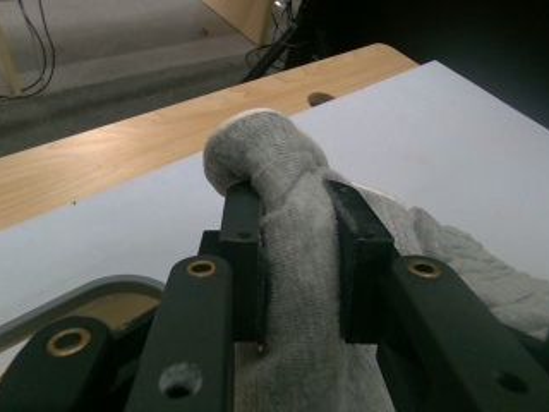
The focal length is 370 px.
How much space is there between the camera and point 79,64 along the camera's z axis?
5.095ft

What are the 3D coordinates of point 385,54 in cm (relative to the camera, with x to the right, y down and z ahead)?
(19.1, -26.3, 65.7)

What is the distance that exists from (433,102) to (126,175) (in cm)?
43.0

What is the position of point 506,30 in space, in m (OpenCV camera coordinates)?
(0.575, -0.437, 0.957)

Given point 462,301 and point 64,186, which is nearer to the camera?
point 462,301

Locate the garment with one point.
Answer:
(299, 258)

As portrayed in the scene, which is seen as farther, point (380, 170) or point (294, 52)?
point (294, 52)

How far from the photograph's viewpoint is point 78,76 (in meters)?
1.503

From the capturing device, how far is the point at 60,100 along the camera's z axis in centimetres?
139.1

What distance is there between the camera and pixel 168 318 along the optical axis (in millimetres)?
60

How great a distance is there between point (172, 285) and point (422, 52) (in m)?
1.331

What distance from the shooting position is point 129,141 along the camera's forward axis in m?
0.396

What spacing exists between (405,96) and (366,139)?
13.5cm

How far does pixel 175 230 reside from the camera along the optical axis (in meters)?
0.314

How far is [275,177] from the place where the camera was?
97 millimetres

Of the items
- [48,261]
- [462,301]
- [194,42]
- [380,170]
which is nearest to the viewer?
[462,301]

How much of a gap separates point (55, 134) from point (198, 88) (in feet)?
2.020

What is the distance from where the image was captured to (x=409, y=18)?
3.998 feet
